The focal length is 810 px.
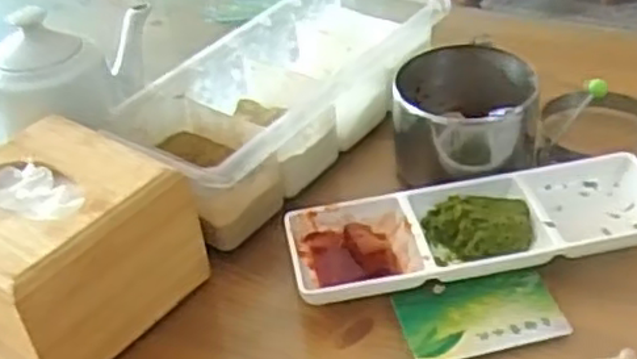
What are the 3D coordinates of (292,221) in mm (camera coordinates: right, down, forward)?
(-16, 25, 490)

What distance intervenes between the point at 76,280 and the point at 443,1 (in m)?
0.34

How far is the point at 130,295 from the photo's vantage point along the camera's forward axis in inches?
17.17

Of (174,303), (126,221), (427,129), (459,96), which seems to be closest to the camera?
(126,221)

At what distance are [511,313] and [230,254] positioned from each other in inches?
6.81

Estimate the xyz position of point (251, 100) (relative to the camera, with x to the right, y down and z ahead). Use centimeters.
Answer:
(-4.9, -5.8, 59.5)

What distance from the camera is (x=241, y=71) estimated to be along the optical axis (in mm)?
582

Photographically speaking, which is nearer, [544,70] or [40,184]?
[40,184]

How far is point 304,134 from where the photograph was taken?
1.717 feet

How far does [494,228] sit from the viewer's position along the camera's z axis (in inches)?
18.67

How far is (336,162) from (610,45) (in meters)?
0.27

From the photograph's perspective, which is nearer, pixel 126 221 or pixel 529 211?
pixel 126 221

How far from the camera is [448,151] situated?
515 mm

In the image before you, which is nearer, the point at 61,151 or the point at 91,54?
the point at 61,151

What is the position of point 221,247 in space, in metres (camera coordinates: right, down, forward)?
(-0.060, 0.042, 0.498)

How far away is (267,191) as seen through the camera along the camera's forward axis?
508mm

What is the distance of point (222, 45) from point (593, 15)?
6.626 feet

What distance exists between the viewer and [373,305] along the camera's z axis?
1.525 ft

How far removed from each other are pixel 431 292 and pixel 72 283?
197mm

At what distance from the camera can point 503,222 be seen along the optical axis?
1.554 feet

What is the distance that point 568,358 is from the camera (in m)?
0.42

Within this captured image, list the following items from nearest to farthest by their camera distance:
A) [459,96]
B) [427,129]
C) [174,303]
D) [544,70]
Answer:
[174,303]
[427,129]
[459,96]
[544,70]

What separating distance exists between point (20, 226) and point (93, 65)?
156 mm
